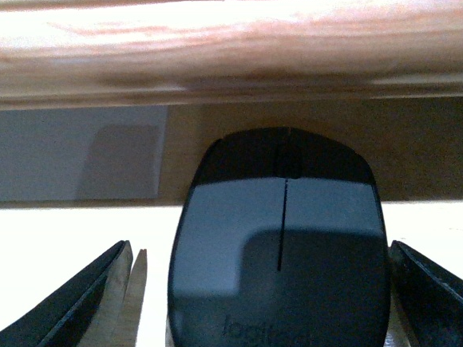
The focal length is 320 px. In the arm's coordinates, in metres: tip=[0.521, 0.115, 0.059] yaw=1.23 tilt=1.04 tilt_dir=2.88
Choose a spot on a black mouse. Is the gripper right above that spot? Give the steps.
Black mouse: pixel (278, 248)
Spot straight below the gripper: (251, 250)
Error right in the picture ~ 0.008 m
Error up in the picture ~ -0.005 m
Picture right, in the arm's axes = (cos(yaw), sin(yaw)) = (cos(1.23), sin(1.23)) = (0.334, 0.942)
Picture up, in the arm's axes = (-sin(yaw), cos(yaw)) = (-0.942, 0.334)
Move = error right * picture right + error up * picture up = 0.008 * (0.334, 0.942) + (-0.005) * (-0.942, 0.334) = (0.007, 0.006) m
Goal = tip + move = (0.521, 0.115) + (0.007, 0.006) = (0.528, 0.121) m
Length of the move = sqrt(0.007**2 + 0.006**2) = 0.009 m
Lined up (within 0.02 m)? 0.009 < 0.02, so yes
